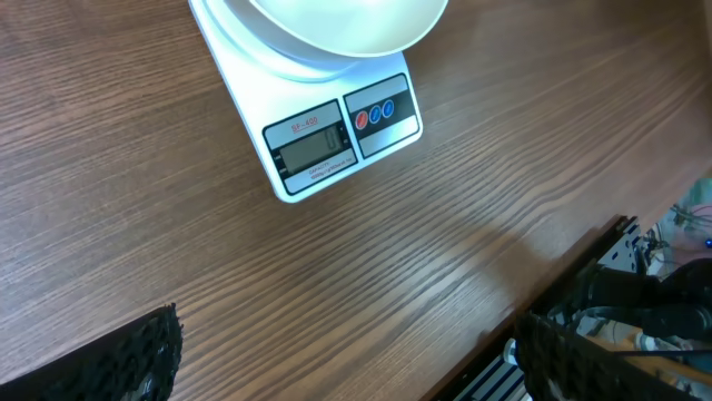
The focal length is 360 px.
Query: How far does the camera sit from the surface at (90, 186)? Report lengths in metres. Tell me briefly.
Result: In this image, the depth of the surface at (90, 186) is roughly 0.228m.
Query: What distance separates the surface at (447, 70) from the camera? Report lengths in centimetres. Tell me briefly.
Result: The surface at (447, 70) lies at roughly 36.7cm from the camera.
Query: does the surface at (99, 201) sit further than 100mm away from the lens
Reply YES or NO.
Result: YES
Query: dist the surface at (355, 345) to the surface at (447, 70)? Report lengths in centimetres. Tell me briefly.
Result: As the crow flies, the surface at (355, 345) to the surface at (447, 70) is 28.2cm.
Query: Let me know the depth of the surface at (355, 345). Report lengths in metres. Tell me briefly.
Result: Looking through the camera, the surface at (355, 345) is about 0.325m away.
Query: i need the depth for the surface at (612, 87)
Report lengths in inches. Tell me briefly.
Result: The distance from the camera to the surface at (612, 87) is 20.3in.
